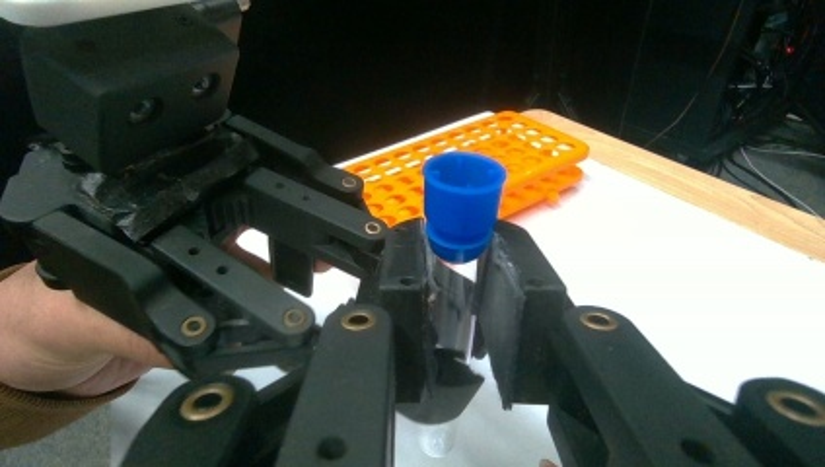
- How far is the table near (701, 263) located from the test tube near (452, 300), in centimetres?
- 34.0 centimetres.
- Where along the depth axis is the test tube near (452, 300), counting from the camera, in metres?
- 0.083 metres.
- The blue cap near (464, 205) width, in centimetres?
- 1.1 centimetres.
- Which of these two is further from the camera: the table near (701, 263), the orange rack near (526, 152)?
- The orange rack.
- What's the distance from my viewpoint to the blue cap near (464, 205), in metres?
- 0.066 metres.
